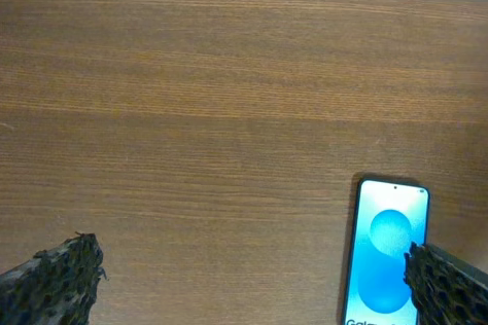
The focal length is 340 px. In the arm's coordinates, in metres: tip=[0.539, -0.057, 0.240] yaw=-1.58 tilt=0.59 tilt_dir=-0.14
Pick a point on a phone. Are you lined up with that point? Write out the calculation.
Phone: at (390, 218)
Spot straight below the gripper: (237, 204)
Offset right in the image ≈ 0.157 m
Offset up in the image ≈ -0.013 m
Image right, in the arm's axes = (cos(yaw), sin(yaw)) = (cos(-1.58), sin(-1.58)) = (-0.009, -1.000)
Image up, in the arm's axes = (-sin(yaw), cos(yaw)) = (1.000, -0.009)
Move = offset right × image right + offset up × image up = 0.157 × (-0.009, -1.000) + (-0.013) × (1.000, -0.009) = (-0.014, -0.157) m
Goal = tip + move = (0.539, -0.057) + (-0.014, -0.157) = (0.525, -0.214) m
Distance to move = √((-0.014)² + (-0.157)²) = 0.158 m
Lined up (within 0.02 m)? 0.158 ≥ 0.02, so no
